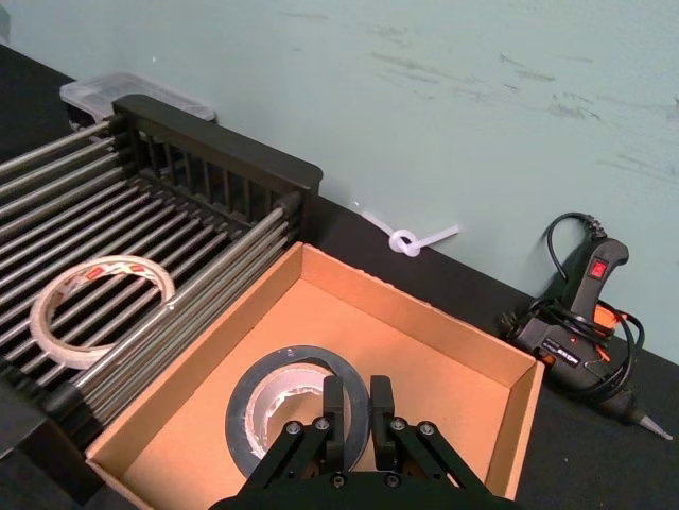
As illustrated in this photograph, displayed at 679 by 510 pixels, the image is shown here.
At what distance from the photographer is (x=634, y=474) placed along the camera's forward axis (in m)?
0.28

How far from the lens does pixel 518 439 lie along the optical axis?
9.59 inches

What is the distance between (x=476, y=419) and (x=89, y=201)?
1.252 feet

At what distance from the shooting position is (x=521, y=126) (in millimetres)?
304

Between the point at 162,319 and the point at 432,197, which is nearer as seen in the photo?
the point at 162,319

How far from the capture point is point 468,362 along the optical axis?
318 millimetres

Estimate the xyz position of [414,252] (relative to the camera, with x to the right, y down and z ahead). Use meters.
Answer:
(0.069, -0.009, 0.400)

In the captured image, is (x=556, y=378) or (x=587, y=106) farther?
(x=556, y=378)

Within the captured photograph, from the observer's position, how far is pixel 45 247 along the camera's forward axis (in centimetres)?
34.9

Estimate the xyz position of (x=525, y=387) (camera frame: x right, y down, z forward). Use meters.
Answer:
(0.124, 0.085, 0.280)

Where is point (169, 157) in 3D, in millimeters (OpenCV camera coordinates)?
(-158, -94, 380)

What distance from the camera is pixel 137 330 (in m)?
0.22

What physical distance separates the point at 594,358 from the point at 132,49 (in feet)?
1.89

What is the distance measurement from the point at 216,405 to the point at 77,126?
39.6 cm

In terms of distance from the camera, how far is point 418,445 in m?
0.15

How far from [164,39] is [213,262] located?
13.12 inches

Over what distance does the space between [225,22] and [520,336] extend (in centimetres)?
38.5

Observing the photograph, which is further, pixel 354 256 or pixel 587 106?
pixel 354 256

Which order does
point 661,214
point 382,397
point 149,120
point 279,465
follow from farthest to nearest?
1. point 149,120
2. point 661,214
3. point 382,397
4. point 279,465

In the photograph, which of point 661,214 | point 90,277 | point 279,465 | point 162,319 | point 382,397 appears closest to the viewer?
point 279,465

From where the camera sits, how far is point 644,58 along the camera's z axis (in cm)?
24.6

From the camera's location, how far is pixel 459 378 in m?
0.31

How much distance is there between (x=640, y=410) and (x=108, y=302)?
394 mm
